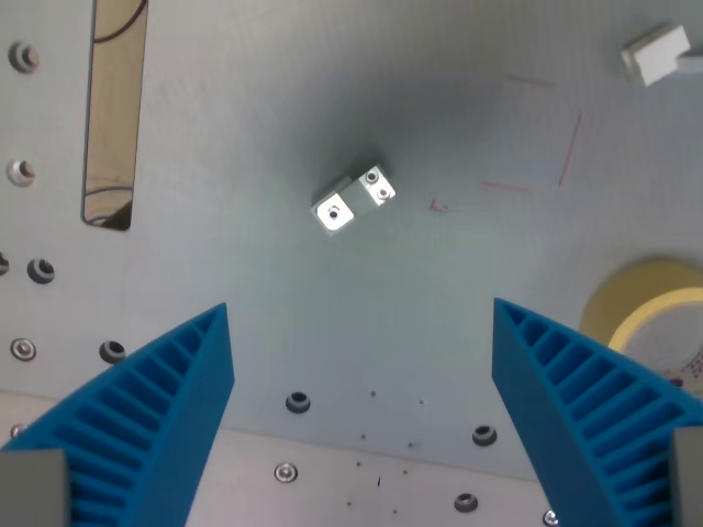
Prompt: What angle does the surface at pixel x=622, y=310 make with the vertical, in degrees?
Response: 1

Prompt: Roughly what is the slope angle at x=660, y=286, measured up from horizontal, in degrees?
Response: 87

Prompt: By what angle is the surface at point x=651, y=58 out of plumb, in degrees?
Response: 87

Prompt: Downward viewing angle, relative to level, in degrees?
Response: 70

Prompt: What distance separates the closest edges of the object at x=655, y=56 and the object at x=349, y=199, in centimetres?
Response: 15

